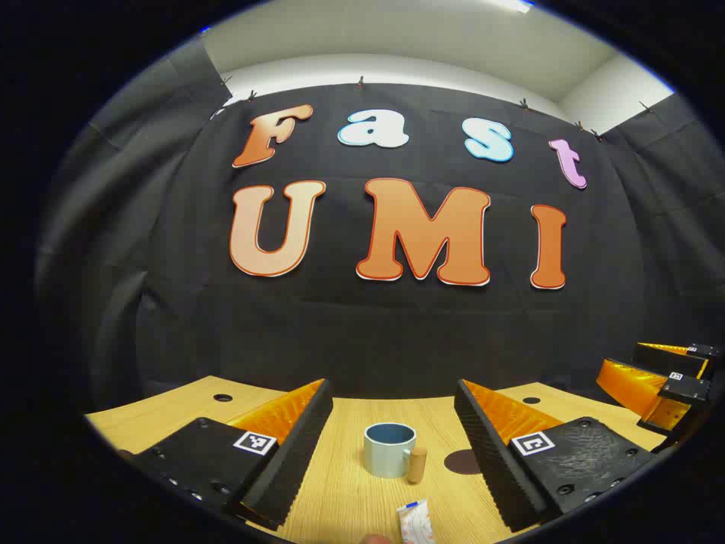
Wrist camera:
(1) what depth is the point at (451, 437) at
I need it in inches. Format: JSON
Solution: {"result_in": 13.3}
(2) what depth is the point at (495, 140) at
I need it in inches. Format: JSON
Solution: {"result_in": 25.9}
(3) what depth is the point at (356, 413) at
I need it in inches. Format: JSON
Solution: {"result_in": 19.6}
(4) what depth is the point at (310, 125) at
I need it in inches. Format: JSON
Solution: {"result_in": 28.4}
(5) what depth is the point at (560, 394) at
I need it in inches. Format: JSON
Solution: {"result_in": 16.4}
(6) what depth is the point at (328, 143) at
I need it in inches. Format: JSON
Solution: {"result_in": 27.9}
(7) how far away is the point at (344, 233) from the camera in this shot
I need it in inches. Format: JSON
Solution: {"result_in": 26.7}
